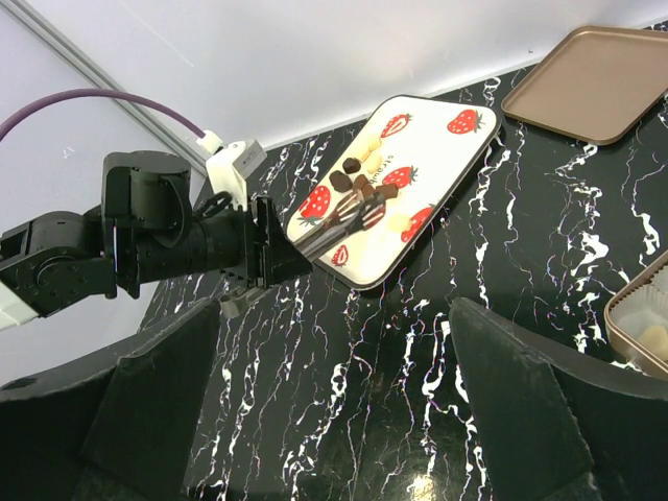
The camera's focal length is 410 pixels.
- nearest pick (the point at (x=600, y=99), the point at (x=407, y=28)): the point at (x=600, y=99)
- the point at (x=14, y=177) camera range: 76.3 centimeters
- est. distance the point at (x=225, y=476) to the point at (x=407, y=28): 74.8 centimeters
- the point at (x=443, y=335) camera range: 50.1 centimeters
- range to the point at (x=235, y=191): 42.1 centimeters
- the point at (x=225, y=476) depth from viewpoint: 56.3 centimeters
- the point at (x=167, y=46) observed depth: 80.4 centimeters
